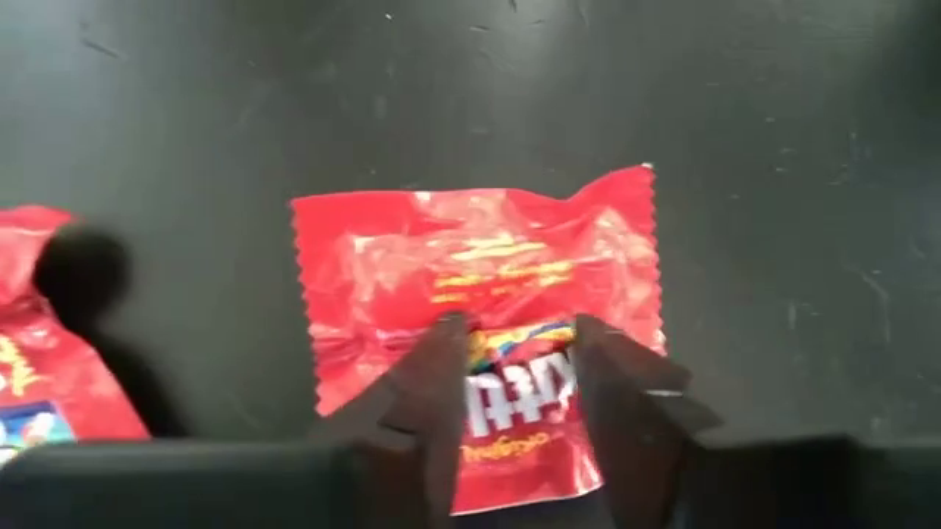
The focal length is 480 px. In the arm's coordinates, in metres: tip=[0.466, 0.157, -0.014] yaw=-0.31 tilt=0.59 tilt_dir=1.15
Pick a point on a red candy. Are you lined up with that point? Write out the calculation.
Red candy: at (478, 294)
Going straight down, the gripper lands at: (515, 342)
Error right in the picture ≈ -0.010 m
Error up in the picture ≈ 0.008 m
Picture right, in the arm's axes = (cos(yaw), sin(yaw)) = (cos(-0.31), sin(-0.31)) = (0.952, -0.305)
Picture up, in the arm's axes = (-sin(yaw), cos(yaw)) = (0.305, 0.952)
Move = error right × picture right + error up × picture up = -0.010 × (0.952, -0.305) + 0.008 × (0.305, 0.952) = (-0.007, 0.011) m
New position = tip + move = (0.466, 0.157) + (-0.007, 0.011) = (0.459, 0.168) m
Length of the move = √((-0.007)² + 0.011²) = 0.013 m
Lined up (within 0.02 m)? 0.013 < 0.02, so yes
